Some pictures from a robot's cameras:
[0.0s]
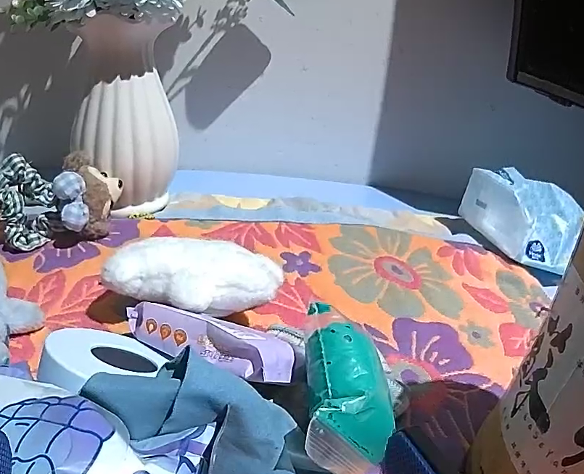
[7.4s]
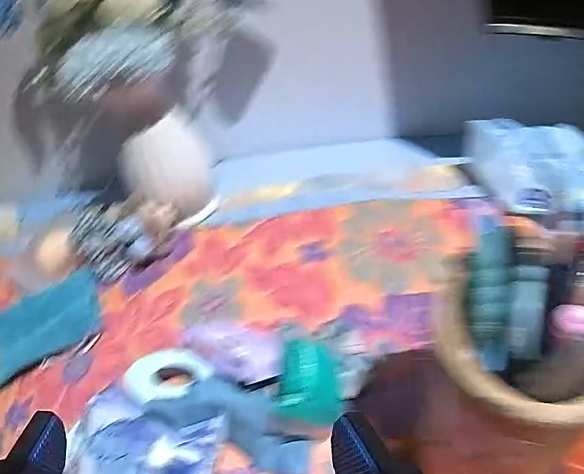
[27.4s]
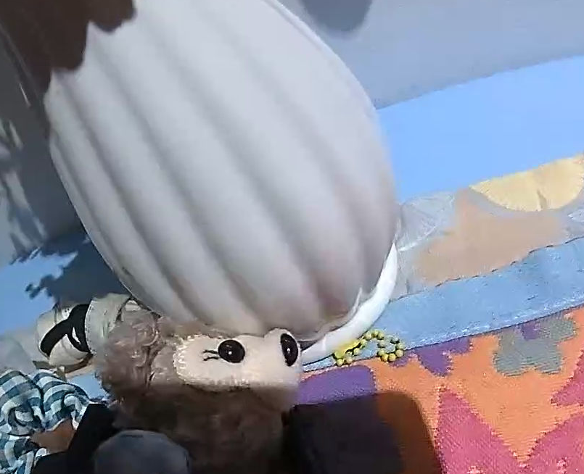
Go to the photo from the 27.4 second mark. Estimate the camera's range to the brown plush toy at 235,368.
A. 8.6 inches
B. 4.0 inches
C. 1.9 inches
B. 4.0 inches

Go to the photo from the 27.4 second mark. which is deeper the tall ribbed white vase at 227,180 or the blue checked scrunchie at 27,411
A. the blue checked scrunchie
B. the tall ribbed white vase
A. the blue checked scrunchie

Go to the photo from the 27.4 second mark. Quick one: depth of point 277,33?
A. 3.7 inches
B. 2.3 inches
A. 3.7 inches

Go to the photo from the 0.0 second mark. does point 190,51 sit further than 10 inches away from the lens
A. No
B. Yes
B. Yes

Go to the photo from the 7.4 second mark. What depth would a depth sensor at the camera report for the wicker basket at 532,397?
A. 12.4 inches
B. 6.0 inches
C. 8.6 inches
B. 6.0 inches

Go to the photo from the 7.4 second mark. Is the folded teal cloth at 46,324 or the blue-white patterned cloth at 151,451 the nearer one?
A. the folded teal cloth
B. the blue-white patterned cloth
B. the blue-white patterned cloth

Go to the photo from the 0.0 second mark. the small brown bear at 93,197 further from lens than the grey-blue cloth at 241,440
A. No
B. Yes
B. Yes

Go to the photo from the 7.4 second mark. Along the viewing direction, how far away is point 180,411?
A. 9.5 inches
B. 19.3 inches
A. 9.5 inches

